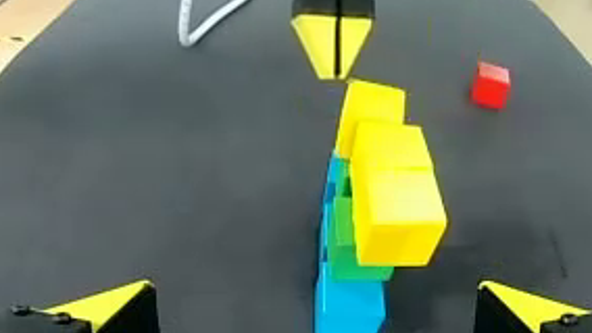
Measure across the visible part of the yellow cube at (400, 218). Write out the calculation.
True size ~ 3.8 cm
Opposite edges: (400, 171), (400, 265)
Size in pixels = 265 - 171 = 94 px
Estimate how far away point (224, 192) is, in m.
0.277
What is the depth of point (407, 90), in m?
0.396
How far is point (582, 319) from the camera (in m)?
0.069
